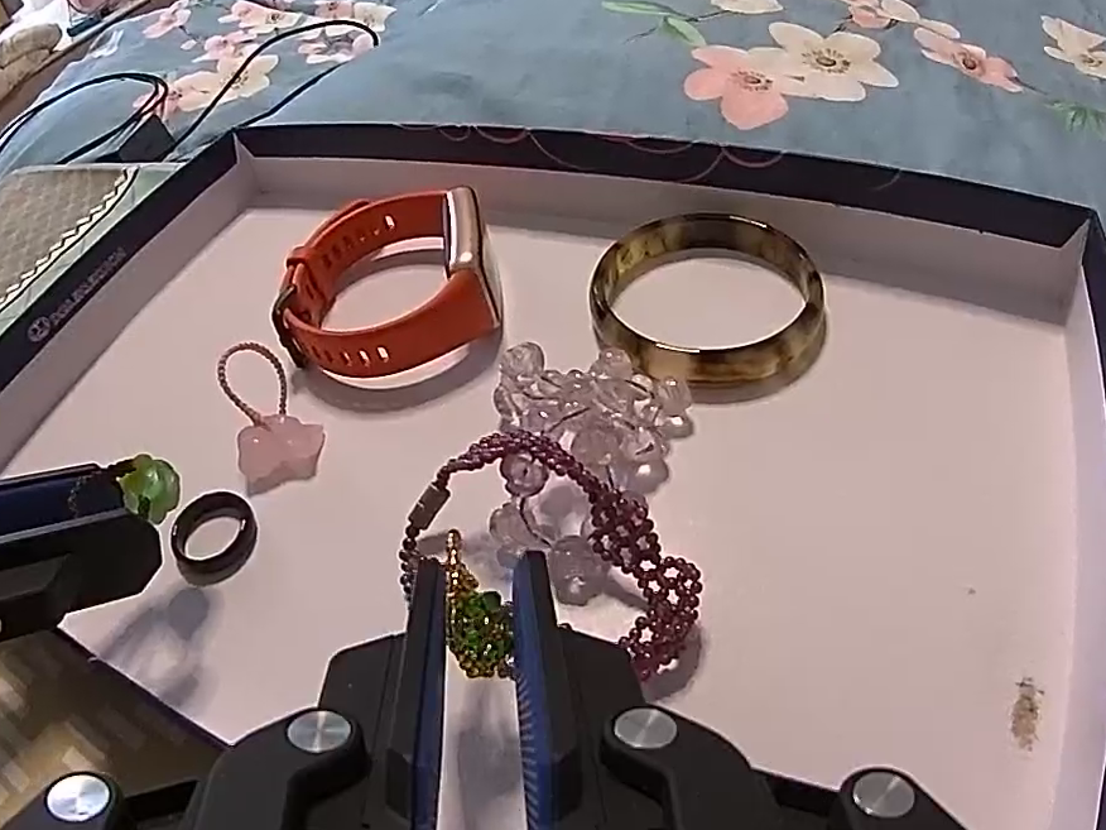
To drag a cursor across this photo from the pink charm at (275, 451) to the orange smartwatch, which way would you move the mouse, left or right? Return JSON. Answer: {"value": "right"}
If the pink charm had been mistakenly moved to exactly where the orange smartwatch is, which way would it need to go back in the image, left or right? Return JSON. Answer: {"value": "left"}
